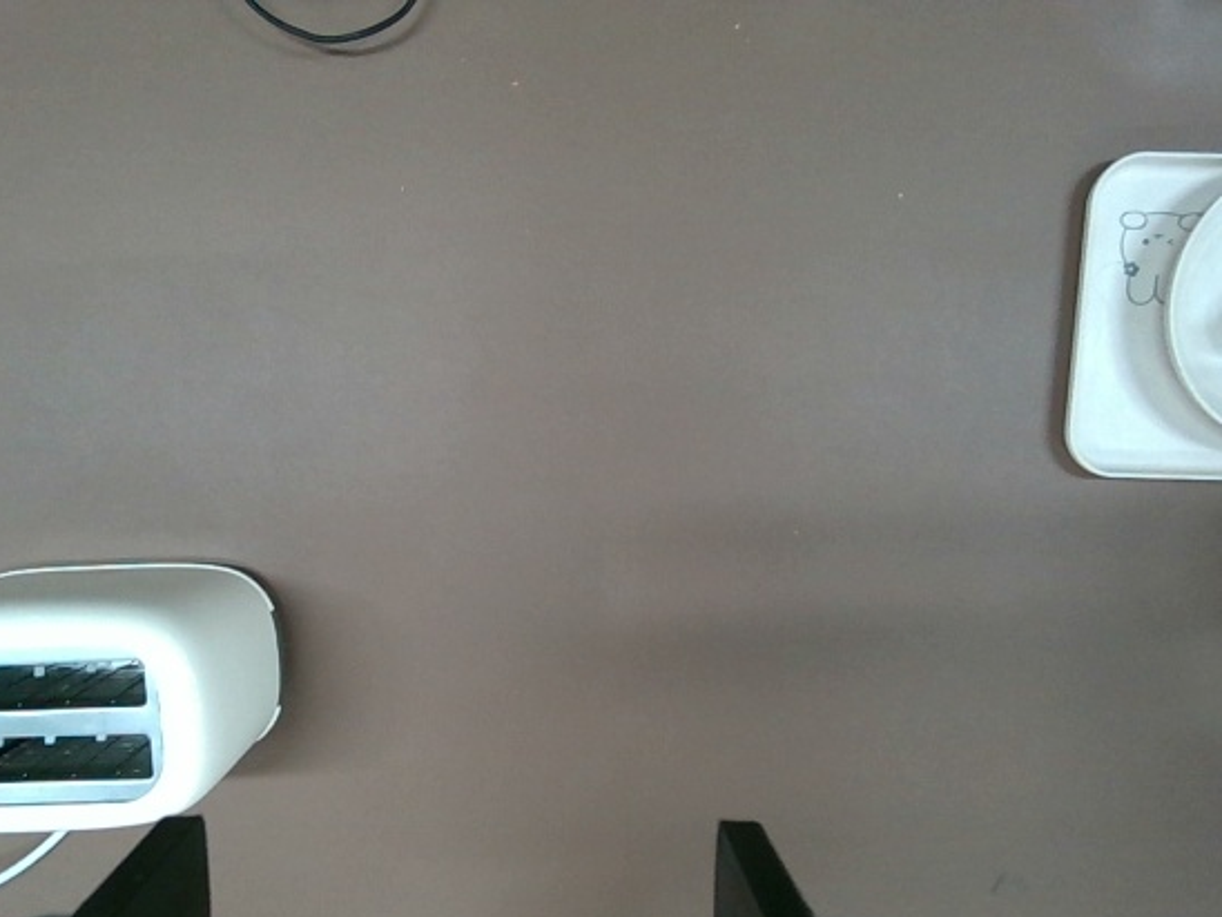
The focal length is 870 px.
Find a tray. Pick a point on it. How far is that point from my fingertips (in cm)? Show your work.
Where the fingertips would meet: at (461, 872), depth ≈ 16.4 cm
Tray: at (1136, 425), depth ≈ 60.8 cm
Ahead = object depth - fingertip depth = 60.8 - 16.4 = 44.4 cm
Right of the fingertips ≈ 45.1 cm
Down from the fingertips ≈ -14.7 cm
Distance = sqrt(ahead^2 + right^2 + down^2) = sqrt(44.4^2 + 45.1^2 + (-14.7)^2) = 65.0 cm
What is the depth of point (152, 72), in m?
0.580
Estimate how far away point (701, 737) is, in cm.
63.6
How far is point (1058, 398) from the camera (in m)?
0.610
